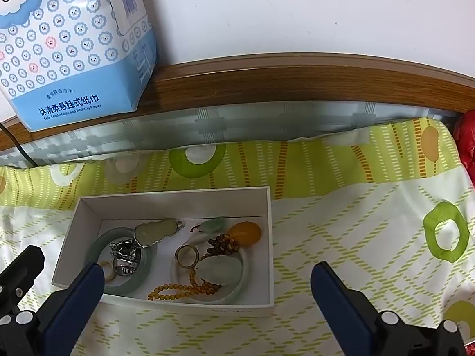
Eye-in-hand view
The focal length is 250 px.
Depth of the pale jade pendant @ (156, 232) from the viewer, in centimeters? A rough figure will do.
23cm.
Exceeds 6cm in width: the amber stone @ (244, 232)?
No.
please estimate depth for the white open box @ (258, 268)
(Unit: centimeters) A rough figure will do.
20cm.
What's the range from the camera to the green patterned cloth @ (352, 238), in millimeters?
192mm.
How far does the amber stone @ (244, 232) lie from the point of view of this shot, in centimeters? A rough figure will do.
21cm.
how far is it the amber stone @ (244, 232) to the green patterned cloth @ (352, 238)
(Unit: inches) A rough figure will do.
4in.
